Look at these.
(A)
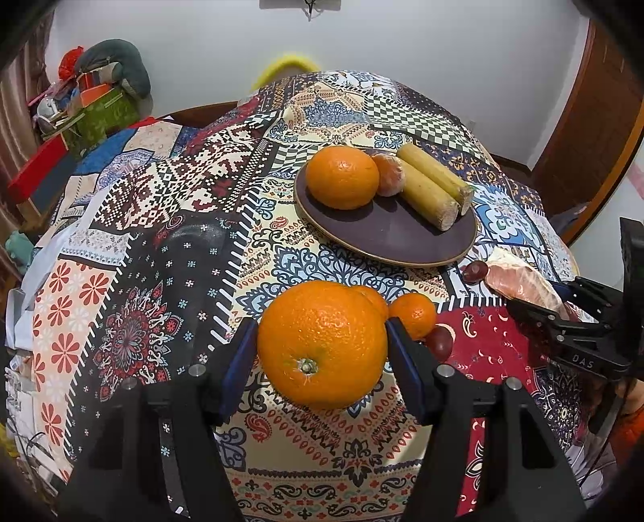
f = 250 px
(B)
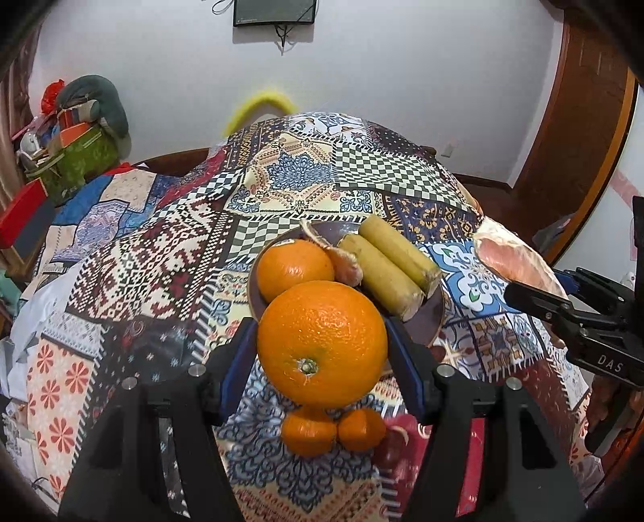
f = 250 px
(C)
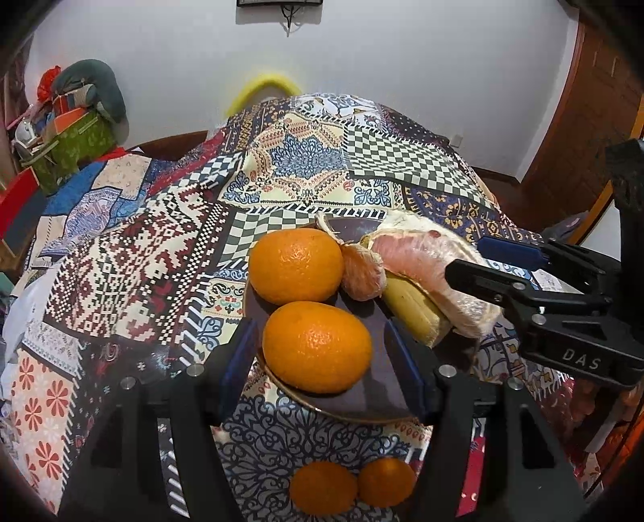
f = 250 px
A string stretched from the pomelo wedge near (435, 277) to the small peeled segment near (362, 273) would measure 52 millimetres.
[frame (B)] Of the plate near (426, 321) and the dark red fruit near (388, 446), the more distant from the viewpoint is the plate.
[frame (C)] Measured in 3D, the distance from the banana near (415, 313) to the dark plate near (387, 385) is 55 millimetres.
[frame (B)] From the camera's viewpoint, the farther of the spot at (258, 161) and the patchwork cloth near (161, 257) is the spot at (258, 161).
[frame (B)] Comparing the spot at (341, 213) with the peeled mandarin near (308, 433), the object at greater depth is the spot at (341, 213).
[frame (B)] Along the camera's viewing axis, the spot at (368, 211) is 370 millimetres out.
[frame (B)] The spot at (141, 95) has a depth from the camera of 878 millimetres.
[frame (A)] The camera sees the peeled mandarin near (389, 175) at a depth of 213 millimetres.
